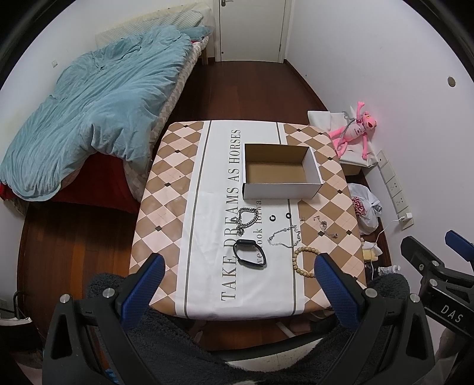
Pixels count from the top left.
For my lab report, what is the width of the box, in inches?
7.7
